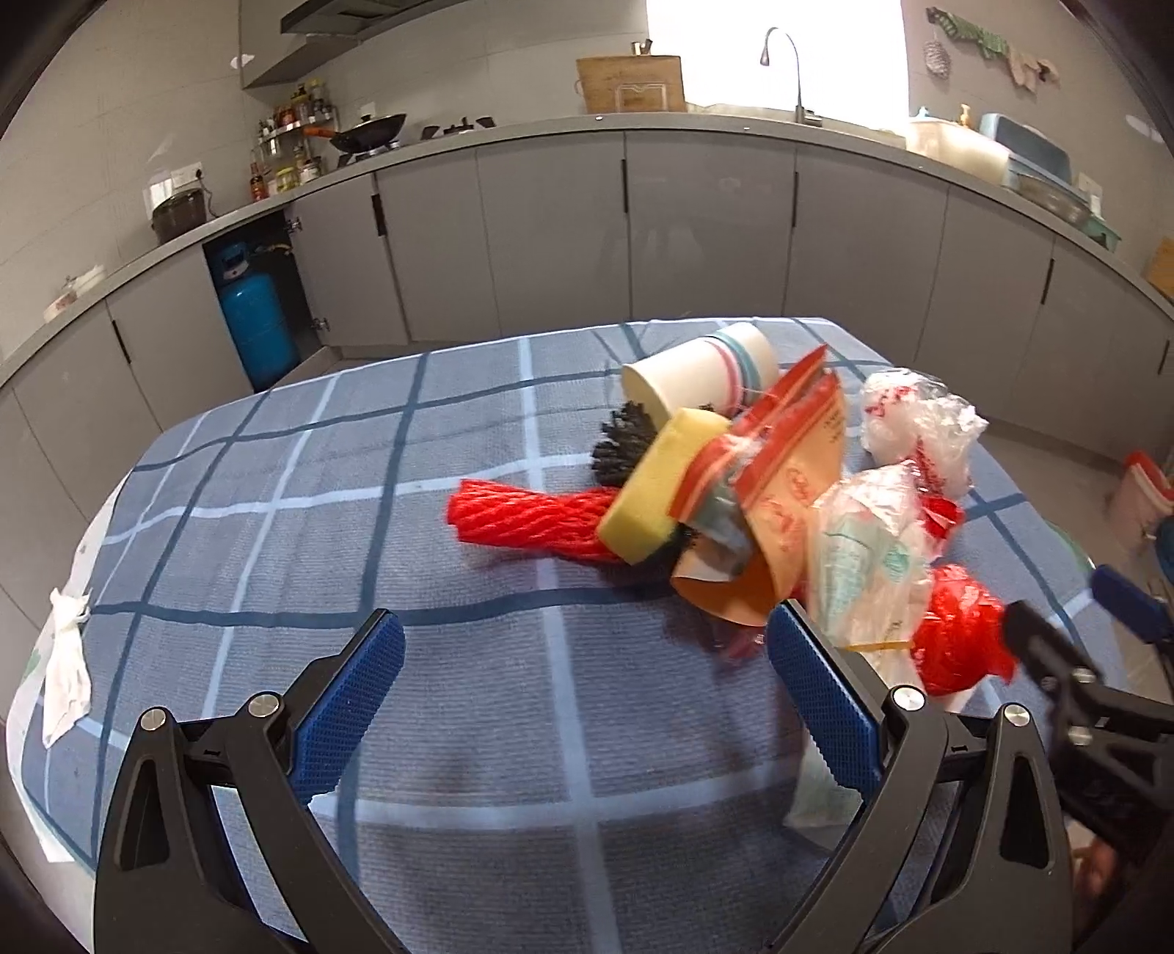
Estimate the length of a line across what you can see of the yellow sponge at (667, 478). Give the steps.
Actual size ≈ 7.7 cm
Opposite edges: (618, 556), (710, 411)
Size in the image = √((710 - 618)² + (556 - 411)²) = 172 px
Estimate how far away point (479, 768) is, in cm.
15.6
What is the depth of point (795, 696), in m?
0.09
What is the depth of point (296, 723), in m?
0.06
